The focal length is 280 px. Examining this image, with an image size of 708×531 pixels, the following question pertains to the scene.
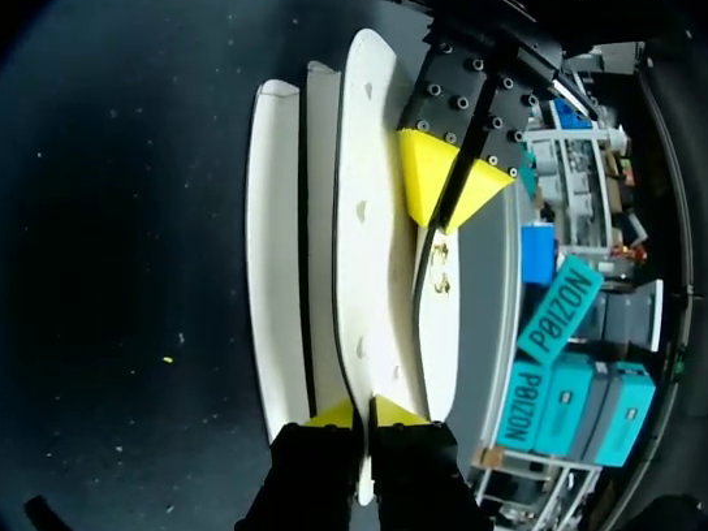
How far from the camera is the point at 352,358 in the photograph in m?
0.091

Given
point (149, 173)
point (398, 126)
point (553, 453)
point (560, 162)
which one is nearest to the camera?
point (149, 173)

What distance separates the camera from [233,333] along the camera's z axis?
0.106m

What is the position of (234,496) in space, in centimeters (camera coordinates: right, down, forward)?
(-6.2, 11.3, 9.2)

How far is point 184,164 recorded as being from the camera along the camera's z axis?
0.088 meters

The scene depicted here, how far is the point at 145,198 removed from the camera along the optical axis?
0.077 meters

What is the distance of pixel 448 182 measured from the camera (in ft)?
0.375

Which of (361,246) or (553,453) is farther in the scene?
(553,453)

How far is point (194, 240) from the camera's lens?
0.094 metres

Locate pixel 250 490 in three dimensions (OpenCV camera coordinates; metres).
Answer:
(-0.056, 0.113, 0.100)

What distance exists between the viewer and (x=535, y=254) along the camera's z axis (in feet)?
2.435

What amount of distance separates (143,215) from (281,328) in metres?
0.077

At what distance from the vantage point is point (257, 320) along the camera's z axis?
11.3cm

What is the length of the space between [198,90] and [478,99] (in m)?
0.125

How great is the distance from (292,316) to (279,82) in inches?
4.73

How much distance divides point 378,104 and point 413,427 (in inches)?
4.76

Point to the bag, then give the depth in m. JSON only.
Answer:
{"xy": [281, 257], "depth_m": 0.121}

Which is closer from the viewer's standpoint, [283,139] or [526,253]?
[283,139]
